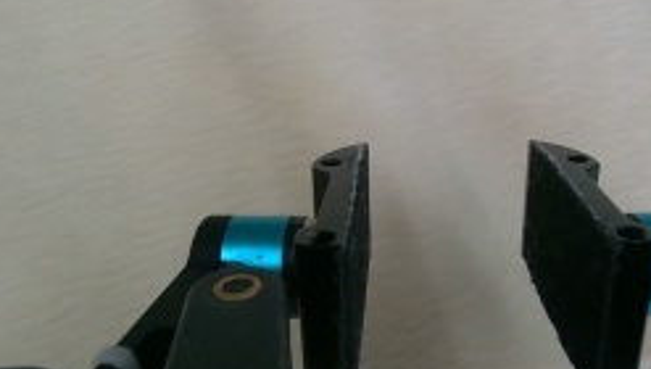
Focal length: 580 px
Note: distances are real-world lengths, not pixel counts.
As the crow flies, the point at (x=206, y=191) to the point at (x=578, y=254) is nine centimetres.
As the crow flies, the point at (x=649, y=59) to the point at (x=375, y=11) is seven centimetres.
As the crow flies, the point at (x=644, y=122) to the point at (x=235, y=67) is eleven centimetres.
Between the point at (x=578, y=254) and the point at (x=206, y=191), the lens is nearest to the point at (x=578, y=254).
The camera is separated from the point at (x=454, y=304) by twelve centimetres.
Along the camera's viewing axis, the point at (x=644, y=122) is fourteen centimetres out.
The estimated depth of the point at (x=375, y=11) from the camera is fifteen centimetres.
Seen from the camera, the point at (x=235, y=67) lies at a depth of fifteen centimetres.
